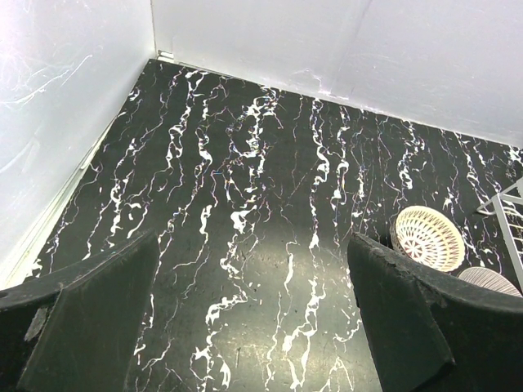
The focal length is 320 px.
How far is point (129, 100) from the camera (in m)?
0.604
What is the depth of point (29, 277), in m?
0.408
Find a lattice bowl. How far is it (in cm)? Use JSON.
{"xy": [423, 234], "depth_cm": 52.7}
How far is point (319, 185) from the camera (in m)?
0.573
